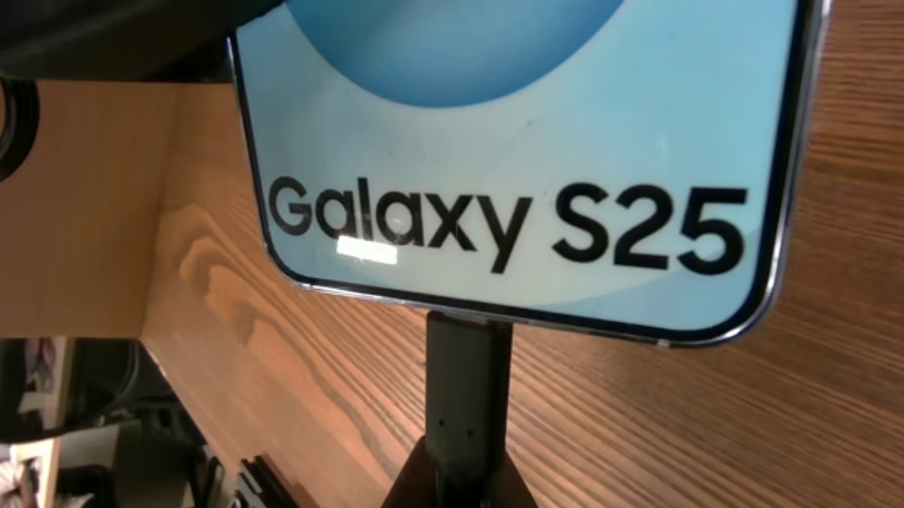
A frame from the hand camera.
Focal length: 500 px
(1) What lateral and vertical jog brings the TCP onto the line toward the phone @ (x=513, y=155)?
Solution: right: 0.6 cm, up: 6.0 cm
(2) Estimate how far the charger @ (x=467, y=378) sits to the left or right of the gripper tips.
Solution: right: 0.1 cm
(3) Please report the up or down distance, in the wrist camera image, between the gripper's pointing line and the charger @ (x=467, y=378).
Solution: up: 2.7 cm
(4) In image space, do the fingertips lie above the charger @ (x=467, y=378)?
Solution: no
